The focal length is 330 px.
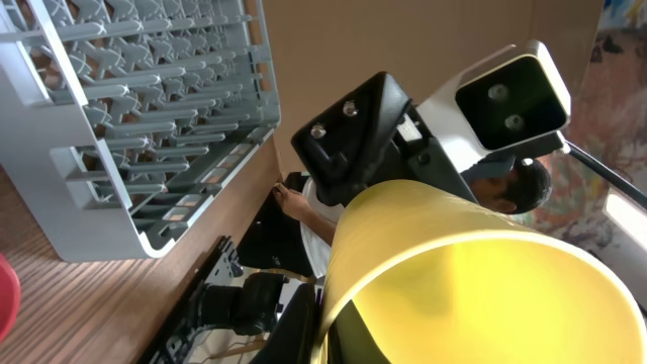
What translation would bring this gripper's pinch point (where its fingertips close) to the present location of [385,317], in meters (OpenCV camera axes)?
(0.026, 0.021, 0.038)

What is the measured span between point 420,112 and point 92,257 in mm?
336

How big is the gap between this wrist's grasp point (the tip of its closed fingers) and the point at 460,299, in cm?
6.8

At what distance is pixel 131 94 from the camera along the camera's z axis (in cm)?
41.4

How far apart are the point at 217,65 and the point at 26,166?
390 millimetres

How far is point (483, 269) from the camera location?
124 millimetres

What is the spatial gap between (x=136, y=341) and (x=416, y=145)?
0.444 meters

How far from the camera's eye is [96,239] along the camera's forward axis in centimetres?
31.1

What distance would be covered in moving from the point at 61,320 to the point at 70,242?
8.4 cm

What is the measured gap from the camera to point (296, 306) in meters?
0.076

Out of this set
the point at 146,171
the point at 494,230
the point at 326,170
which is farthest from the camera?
the point at 146,171

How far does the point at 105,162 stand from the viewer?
0.270m

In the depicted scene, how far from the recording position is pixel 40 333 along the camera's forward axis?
0.310m

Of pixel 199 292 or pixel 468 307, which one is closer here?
pixel 468 307

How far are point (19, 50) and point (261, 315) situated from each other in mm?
397

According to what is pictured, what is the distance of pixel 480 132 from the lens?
18.7 cm

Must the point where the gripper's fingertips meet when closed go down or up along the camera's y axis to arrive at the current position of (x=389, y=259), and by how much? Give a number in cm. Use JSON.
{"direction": "up", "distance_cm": 1.8}

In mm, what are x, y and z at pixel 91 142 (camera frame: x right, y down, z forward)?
(-187, -33, 262)

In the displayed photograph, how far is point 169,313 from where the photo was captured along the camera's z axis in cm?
48.8

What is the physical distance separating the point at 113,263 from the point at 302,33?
64.0 centimetres

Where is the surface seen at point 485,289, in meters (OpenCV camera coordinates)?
(0.061, 0.040, 0.124)

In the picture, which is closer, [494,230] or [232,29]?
[494,230]

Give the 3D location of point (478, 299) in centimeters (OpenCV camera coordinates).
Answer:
(6.0, 4.5, 12.6)

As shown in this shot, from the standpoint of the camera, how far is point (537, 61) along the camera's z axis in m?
0.154

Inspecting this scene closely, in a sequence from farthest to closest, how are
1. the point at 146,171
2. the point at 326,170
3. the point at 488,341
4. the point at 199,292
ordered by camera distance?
the point at 199,292 > the point at 146,171 > the point at 326,170 > the point at 488,341

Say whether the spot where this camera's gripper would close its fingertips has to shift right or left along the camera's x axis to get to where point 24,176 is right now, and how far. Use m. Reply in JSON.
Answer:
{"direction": "left", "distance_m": 0.262}

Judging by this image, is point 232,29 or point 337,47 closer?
point 232,29
